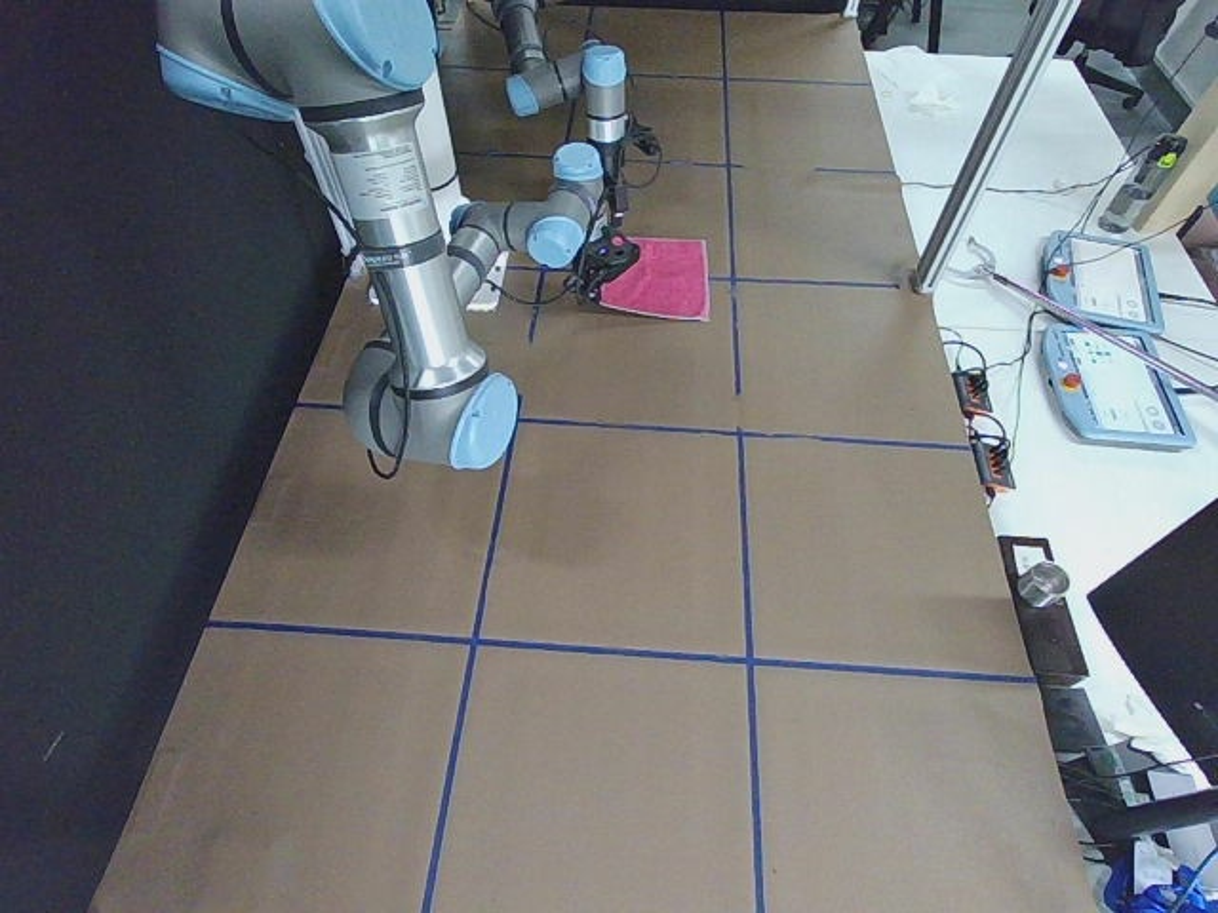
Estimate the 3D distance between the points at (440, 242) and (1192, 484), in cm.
140.9
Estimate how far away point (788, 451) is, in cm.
121.6
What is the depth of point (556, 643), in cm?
101.9
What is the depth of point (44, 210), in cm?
76.4
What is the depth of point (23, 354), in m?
0.76
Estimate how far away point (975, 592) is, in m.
1.06
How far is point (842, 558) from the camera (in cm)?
109.9
